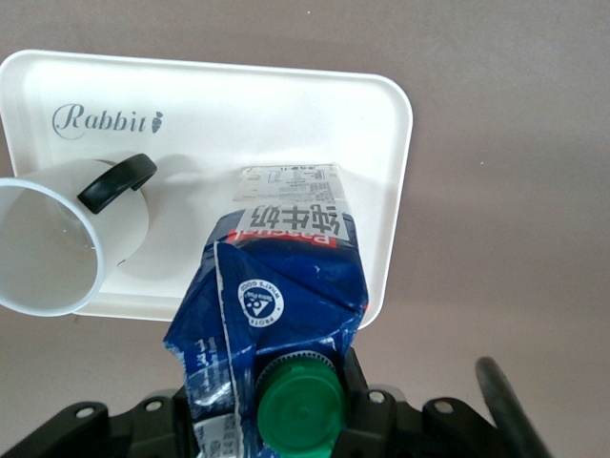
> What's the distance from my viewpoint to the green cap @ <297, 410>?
about 11.8 centimetres
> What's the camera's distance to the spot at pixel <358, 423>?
about 10.0 centimetres
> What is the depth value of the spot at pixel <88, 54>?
about 26.4 centimetres
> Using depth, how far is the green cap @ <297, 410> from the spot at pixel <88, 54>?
about 28.2 centimetres
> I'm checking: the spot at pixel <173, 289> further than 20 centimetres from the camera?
yes
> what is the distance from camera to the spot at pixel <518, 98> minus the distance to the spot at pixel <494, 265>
about -5.1 centimetres
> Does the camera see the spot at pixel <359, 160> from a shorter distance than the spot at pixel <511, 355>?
yes
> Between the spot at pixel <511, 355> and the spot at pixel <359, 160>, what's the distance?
about 25.2 centimetres
